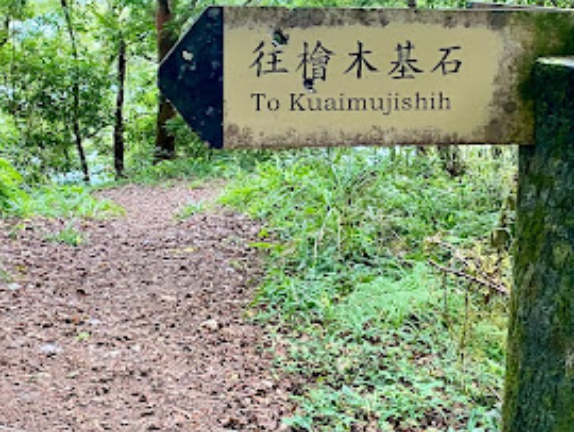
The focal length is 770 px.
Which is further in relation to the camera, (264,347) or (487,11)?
(264,347)

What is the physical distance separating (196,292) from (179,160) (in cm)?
783

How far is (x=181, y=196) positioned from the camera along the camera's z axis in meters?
10.3

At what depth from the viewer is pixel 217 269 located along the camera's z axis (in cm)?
645

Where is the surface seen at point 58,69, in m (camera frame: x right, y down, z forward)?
(-3.99, -2.60, 13.55)

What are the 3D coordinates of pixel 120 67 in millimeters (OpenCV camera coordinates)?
(-3066, -2774, 14180)

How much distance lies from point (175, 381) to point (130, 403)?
1.01 ft

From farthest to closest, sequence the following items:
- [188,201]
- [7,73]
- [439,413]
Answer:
1. [7,73]
2. [188,201]
3. [439,413]

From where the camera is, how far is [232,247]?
23.0 ft

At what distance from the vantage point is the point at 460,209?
6590 millimetres

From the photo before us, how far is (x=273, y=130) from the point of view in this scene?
1.71m

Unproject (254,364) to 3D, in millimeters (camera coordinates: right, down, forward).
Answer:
(-183, 856, 4637)

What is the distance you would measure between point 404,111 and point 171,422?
2818 mm

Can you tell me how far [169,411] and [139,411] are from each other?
158 mm

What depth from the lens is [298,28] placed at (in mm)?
1667

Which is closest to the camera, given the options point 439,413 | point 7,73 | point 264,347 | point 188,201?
point 439,413

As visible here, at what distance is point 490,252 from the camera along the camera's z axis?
408 cm

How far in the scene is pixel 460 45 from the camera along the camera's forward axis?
1677mm

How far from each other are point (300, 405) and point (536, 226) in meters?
2.65

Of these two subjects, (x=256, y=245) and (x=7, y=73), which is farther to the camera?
(x=7, y=73)

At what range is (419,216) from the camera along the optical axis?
255 inches

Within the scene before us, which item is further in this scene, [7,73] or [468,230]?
[7,73]

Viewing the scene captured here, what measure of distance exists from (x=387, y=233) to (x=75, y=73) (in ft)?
29.7
